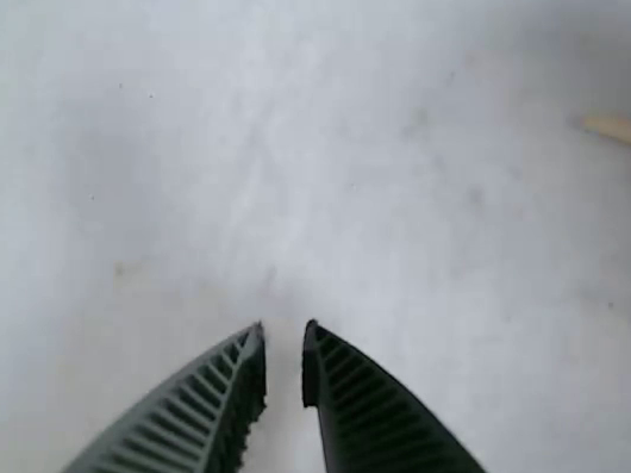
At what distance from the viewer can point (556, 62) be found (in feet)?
0.521

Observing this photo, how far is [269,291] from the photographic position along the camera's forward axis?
6.30 inches

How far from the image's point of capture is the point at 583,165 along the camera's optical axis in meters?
0.150

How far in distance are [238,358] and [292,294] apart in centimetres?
4.3

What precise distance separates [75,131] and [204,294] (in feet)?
0.259

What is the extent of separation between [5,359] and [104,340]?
36 mm

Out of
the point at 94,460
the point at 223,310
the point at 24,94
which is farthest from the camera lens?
the point at 24,94

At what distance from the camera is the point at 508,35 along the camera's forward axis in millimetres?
164

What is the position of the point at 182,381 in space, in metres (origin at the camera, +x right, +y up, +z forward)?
(-0.027, -0.029, 0.108)

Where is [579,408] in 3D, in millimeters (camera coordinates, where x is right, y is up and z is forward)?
(65, -43, 137)

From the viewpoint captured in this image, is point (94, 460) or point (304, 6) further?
point (304, 6)

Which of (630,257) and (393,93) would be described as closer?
(630,257)

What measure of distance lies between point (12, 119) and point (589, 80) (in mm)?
193

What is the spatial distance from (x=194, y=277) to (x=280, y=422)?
0.051 m

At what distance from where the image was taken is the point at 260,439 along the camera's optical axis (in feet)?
0.492

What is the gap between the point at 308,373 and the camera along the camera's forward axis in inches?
4.53

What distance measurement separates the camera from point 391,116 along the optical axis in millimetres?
165

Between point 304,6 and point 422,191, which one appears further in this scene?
point 304,6

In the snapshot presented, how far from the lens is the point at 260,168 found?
0.170 m

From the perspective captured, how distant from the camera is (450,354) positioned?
5.74 inches

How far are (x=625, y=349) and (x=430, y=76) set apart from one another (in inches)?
3.63

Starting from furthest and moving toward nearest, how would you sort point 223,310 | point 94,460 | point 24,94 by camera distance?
1. point 24,94
2. point 223,310
3. point 94,460

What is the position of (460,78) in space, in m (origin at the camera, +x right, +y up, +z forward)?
(0.043, 0.047, 0.164)
